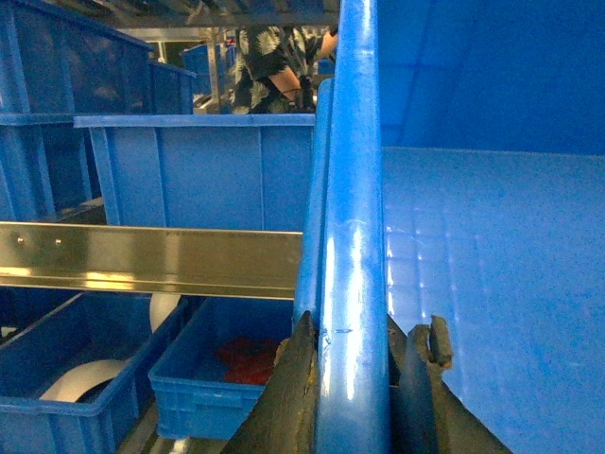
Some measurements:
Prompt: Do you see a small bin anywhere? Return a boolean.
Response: True

